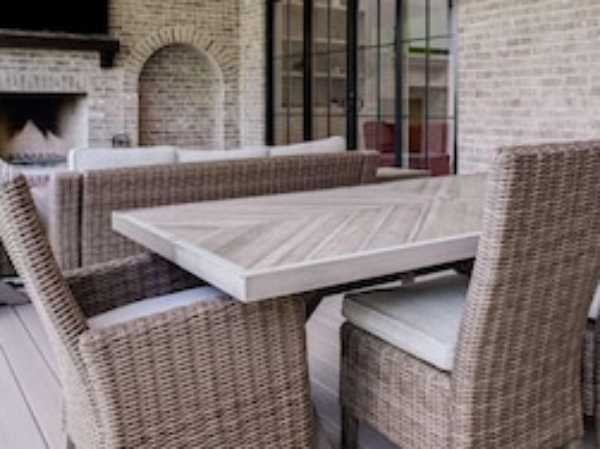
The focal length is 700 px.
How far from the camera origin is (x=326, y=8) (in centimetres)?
724

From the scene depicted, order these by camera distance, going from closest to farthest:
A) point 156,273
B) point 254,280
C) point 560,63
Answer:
1. point 254,280
2. point 156,273
3. point 560,63

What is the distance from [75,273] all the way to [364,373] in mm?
847

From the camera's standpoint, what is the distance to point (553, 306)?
5.52 ft

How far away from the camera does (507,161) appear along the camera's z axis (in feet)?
4.69

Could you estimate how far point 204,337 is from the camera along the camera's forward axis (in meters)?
1.68

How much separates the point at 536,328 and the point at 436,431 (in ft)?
1.13

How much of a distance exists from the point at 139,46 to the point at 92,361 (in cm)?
712

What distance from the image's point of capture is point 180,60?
8719 mm

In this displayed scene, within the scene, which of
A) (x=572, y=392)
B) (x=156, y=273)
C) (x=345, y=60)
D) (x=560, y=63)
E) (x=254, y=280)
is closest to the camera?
(x=254, y=280)

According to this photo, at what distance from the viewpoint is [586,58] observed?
167 inches

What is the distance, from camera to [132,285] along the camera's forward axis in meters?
2.15

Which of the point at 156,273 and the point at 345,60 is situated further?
the point at 345,60

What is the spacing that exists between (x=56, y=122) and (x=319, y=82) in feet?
10.5

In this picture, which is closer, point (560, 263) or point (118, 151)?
point (560, 263)

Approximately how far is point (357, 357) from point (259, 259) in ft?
1.87

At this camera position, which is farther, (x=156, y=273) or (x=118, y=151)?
(x=118, y=151)

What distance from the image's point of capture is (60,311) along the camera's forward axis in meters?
1.59

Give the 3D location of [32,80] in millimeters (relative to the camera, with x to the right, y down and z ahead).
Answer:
(-2937, -1632, 7710)

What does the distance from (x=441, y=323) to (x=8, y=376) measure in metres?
1.83

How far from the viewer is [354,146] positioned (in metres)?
6.98

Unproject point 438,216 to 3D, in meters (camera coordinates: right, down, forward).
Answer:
(0.43, -0.03, 2.12)

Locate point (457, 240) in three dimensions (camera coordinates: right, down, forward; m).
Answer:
(0.40, 0.03, 1.76)
